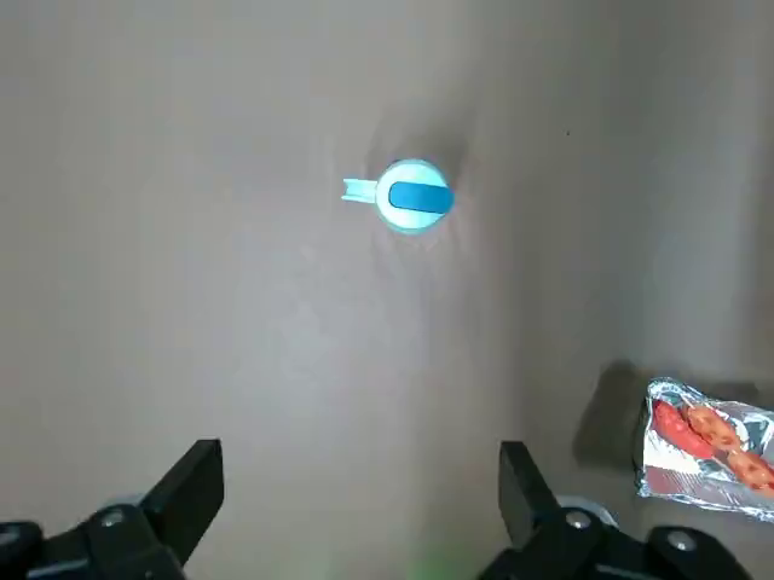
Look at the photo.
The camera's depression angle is 80 deg.
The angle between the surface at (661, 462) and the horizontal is 19 deg.
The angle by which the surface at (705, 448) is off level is 4 deg.
